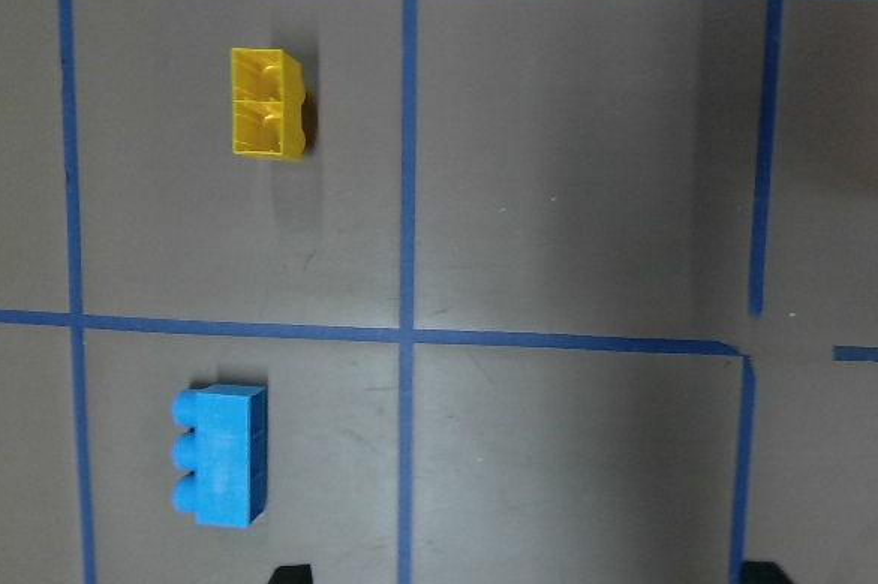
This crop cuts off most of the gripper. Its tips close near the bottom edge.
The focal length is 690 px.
With respect to the fingers, the yellow block at pixel (267, 74) is located on the left.
Measured left/right from the fingertips, the blue block at pixel (220, 454) sits nineteen centimetres to the left.
